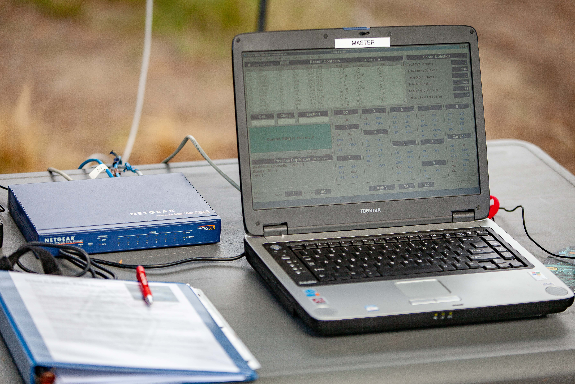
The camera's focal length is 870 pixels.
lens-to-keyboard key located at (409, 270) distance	41 inches.
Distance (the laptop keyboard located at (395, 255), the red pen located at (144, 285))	12 inches.
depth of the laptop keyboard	42 inches.
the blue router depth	45 inches.
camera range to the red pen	38 inches.
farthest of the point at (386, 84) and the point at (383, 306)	The point at (386, 84).
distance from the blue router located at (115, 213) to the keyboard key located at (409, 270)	16 inches.
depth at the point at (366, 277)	40 inches.
